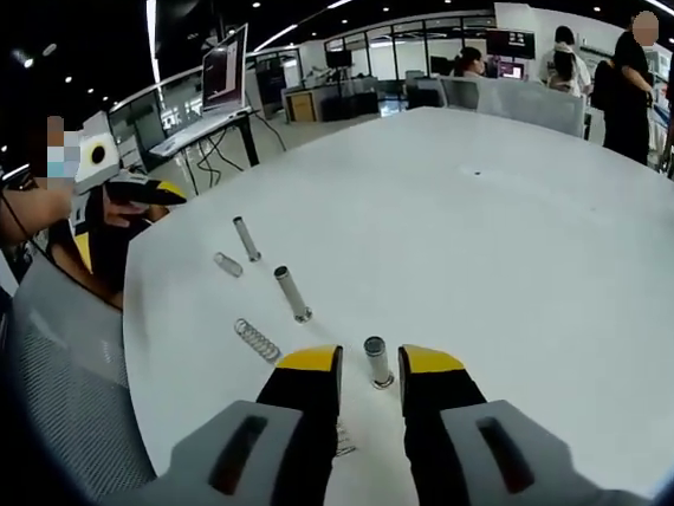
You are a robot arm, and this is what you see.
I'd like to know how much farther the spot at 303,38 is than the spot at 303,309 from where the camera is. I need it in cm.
401.5

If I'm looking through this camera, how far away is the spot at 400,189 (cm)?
38.2

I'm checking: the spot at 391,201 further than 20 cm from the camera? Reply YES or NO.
YES

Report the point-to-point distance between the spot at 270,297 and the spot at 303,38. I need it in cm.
647.0

